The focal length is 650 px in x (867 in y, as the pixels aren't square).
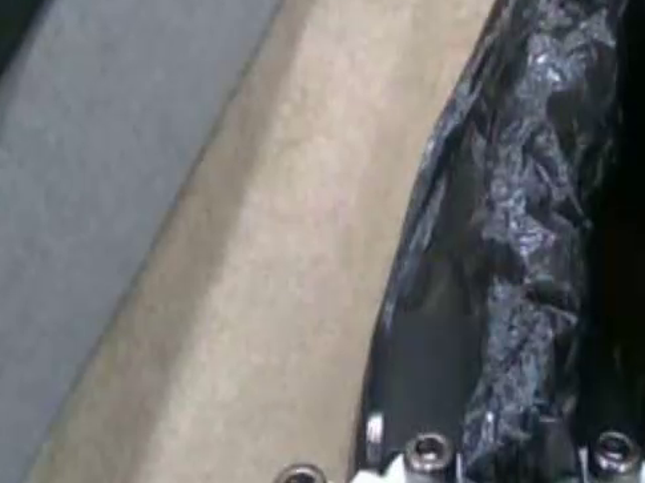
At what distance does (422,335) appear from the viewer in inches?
4.26

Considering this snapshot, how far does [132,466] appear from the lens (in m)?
0.51

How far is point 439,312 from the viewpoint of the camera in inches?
4.24

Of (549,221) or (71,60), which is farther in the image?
(71,60)

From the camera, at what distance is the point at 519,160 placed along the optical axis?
107 mm

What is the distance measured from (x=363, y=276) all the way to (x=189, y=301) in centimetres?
14.7

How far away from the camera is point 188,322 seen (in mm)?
546

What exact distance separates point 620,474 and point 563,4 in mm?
66

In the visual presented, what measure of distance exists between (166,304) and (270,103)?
168mm

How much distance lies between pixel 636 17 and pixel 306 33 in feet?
1.76

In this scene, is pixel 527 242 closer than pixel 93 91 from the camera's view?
Yes

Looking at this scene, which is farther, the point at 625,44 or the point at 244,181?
the point at 244,181

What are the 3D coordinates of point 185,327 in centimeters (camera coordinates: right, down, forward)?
(-10.7, 5.3, 54.5)

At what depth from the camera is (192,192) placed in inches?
23.75

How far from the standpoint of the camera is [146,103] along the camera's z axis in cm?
54.3

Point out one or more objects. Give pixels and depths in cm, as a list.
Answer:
- bin (531, 204): 10.4 cm

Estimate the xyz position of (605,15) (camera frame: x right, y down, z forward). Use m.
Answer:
(0.053, -0.032, 0.117)

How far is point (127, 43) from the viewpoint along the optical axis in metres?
0.51
